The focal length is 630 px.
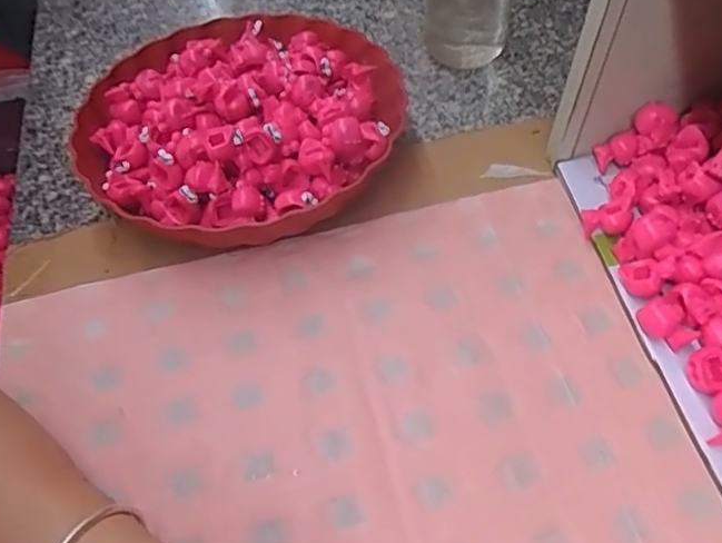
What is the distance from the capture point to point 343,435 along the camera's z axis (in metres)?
0.36

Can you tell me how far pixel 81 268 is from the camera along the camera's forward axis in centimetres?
42.5

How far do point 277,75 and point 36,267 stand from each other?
0.698 feet

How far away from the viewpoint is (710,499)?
33.6 centimetres

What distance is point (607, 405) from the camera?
1.205 ft

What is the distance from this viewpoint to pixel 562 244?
0.43 m

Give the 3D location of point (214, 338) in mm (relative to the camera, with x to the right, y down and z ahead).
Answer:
(-93, 43, 400)

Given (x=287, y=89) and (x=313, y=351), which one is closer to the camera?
(x=313, y=351)

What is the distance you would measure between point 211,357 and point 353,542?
0.14 metres

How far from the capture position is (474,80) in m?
0.54

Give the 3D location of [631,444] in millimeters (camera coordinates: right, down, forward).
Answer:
(152, 97, 354)

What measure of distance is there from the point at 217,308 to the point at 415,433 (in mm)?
151

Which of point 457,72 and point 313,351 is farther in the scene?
point 457,72

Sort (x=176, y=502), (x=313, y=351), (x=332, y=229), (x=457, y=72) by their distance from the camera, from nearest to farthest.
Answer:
(x=176, y=502), (x=313, y=351), (x=332, y=229), (x=457, y=72)

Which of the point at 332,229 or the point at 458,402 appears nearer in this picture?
the point at 458,402

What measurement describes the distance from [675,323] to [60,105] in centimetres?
47.1

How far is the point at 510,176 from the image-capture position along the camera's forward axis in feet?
1.54

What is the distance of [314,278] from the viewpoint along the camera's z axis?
1.392ft

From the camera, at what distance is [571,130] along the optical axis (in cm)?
43.9

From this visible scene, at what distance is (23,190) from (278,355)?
0.24 m

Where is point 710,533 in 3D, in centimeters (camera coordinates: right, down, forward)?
(18.1, 13.6, 32.7)

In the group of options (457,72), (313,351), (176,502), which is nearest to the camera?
(176,502)

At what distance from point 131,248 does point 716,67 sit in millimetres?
405
